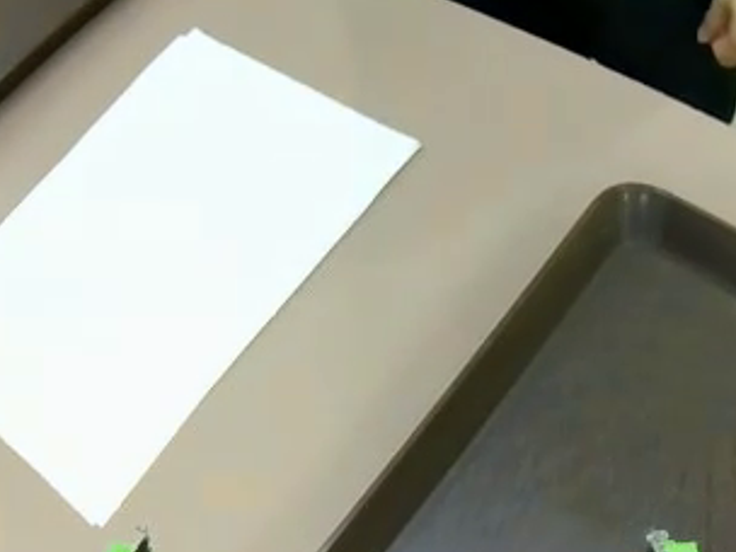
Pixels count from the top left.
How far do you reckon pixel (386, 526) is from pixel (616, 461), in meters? Around 0.12 meters.
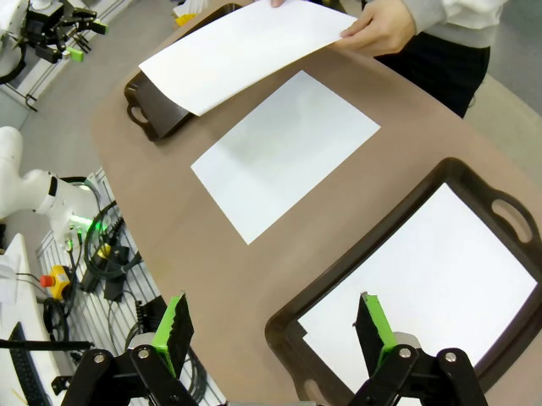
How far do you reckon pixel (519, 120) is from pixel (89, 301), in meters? Around 2.02 meters.
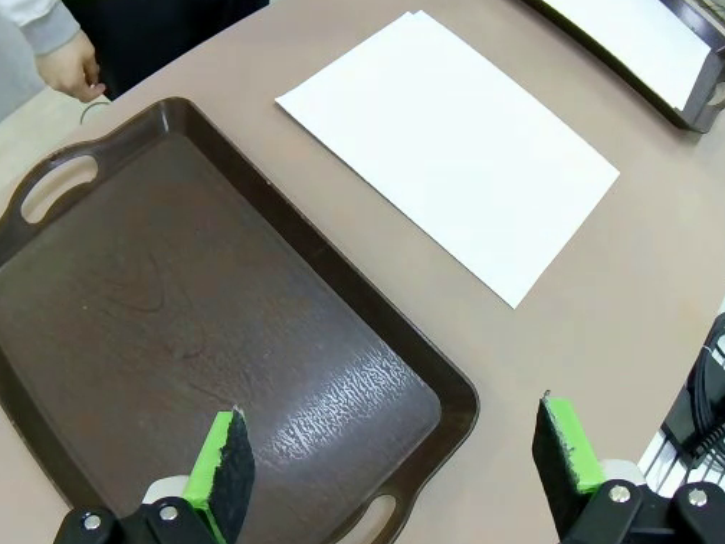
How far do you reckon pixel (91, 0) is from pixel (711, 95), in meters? Around 0.83 meters.
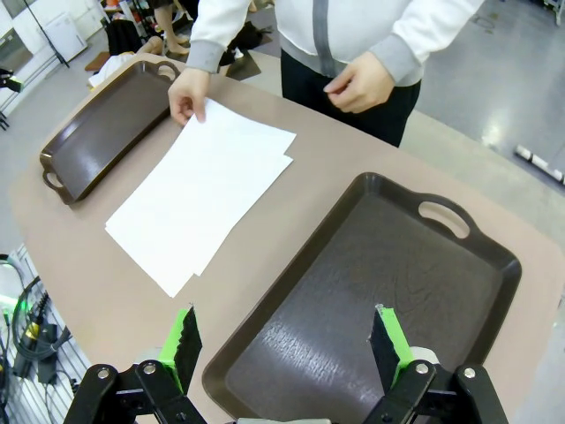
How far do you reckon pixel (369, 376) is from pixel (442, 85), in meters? Around 2.06 meters.
